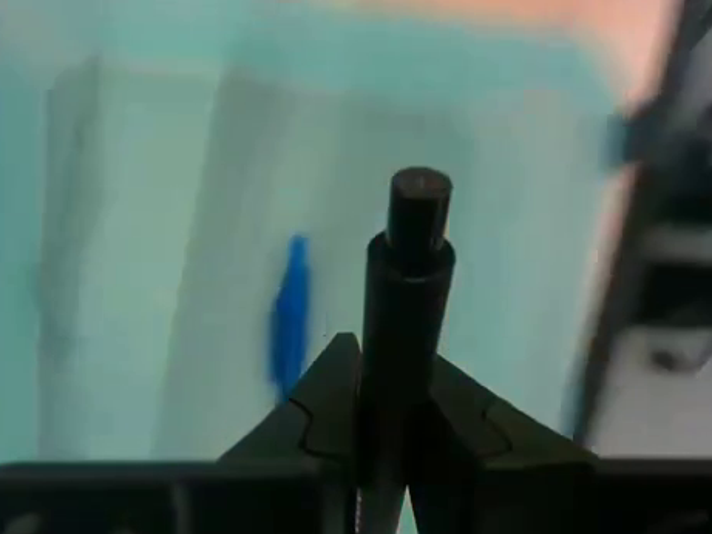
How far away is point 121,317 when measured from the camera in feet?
0.615

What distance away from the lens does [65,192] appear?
178mm

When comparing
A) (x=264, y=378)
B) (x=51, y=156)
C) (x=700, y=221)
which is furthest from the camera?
(x=700, y=221)

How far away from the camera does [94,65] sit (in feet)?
0.577

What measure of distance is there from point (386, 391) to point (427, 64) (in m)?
0.169

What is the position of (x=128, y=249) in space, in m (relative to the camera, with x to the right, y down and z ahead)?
(-0.086, -0.007, 0.185)

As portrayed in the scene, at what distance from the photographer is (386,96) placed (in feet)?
0.669

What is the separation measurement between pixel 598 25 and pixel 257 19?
5.84 inches

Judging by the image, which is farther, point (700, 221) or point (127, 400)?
point (700, 221)

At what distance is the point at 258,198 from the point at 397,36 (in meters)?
0.086

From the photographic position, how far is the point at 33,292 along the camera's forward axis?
179 mm

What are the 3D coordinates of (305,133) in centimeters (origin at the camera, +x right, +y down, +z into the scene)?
(-2.0, -5.3, 19.7)

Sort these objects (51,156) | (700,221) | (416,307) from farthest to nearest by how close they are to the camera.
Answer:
1. (700,221)
2. (51,156)
3. (416,307)

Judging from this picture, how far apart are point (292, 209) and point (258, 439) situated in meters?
0.145

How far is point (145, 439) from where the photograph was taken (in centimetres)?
19.5

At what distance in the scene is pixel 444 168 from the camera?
21.3 centimetres

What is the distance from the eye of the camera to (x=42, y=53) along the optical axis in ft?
0.561

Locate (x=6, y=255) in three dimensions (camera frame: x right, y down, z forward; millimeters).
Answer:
(-128, -4, 175)

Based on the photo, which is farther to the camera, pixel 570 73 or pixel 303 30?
pixel 570 73

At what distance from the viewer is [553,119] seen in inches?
8.82

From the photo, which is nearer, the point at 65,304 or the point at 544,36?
the point at 65,304

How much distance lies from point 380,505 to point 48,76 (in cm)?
18.0

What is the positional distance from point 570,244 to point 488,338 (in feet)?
0.188
